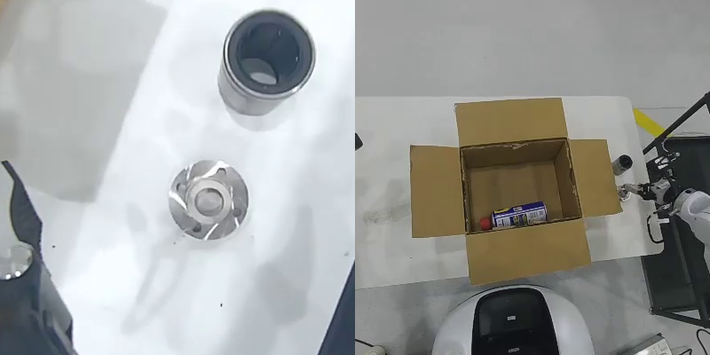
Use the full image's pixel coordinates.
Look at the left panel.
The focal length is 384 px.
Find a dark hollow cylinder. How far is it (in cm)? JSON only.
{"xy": [267, 55], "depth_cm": 25.4}
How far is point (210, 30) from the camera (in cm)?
28.1
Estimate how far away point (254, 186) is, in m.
0.275
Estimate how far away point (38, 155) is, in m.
0.274
